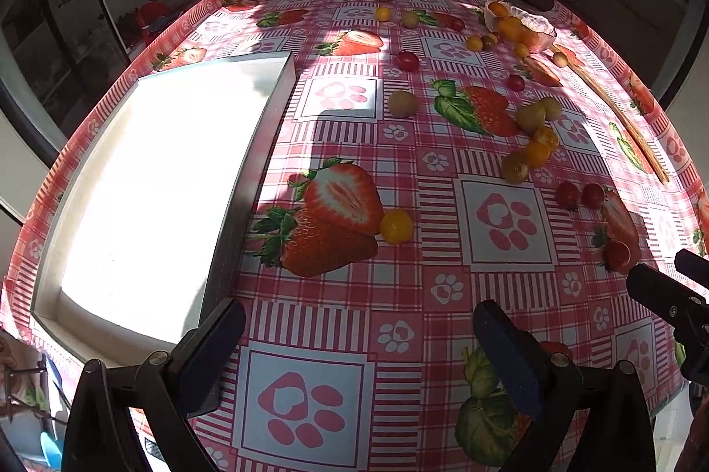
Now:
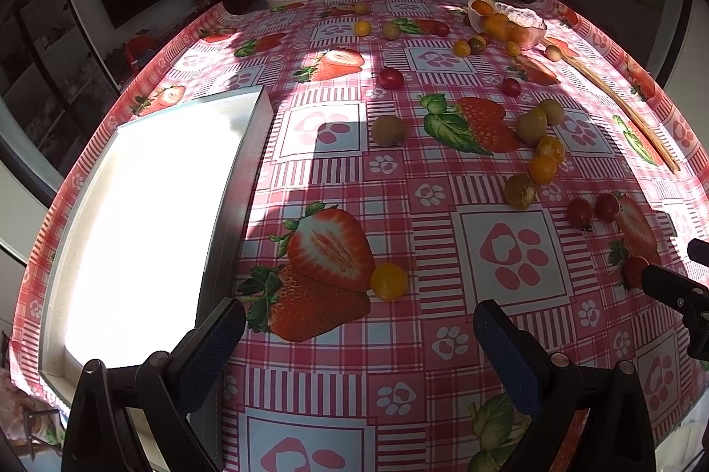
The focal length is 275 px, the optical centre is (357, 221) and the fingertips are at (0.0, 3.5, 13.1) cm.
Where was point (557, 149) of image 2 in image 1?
[551, 139]
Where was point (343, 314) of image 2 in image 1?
[351, 254]
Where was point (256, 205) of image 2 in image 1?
[276, 155]
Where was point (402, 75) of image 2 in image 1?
[418, 60]
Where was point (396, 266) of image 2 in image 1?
[402, 216]
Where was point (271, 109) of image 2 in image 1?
[295, 75]
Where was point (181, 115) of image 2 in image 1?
[206, 71]
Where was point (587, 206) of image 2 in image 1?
[575, 191]
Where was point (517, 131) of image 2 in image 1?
[517, 120]
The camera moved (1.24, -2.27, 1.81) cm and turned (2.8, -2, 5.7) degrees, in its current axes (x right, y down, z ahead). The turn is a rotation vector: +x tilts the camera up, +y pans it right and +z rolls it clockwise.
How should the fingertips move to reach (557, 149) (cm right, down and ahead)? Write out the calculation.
Match in image 1: (551, 139)
Lens distortion: too large to triangulate
Estimated depth ≈ 15.9 cm
Right of the camera ≈ 14.8 cm
Down from the camera ≈ -5.4 cm
From the fingertips = (right, down, depth) − fingertips = (14.8, -5.4, 15.9) − (0.0, 3.5, 13.1) = (14.8, -8.9, 2.8) cm
Between the fingers? no
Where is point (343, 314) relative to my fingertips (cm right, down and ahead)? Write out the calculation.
Match in image 1: (351, 254)
Lens distortion: too large to triangulate
Estimated depth ≈ 14.1 cm
Right of the camera ≈ -0.8 cm
Down from the camera ≈ 5.0 cm
From the fingertips = (right, down, depth) − fingertips = (-0.8, 5.0, 14.1) − (0.0, 3.5, 13.1) = (-0.8, 1.5, 1.0) cm
Between the fingers? maybe
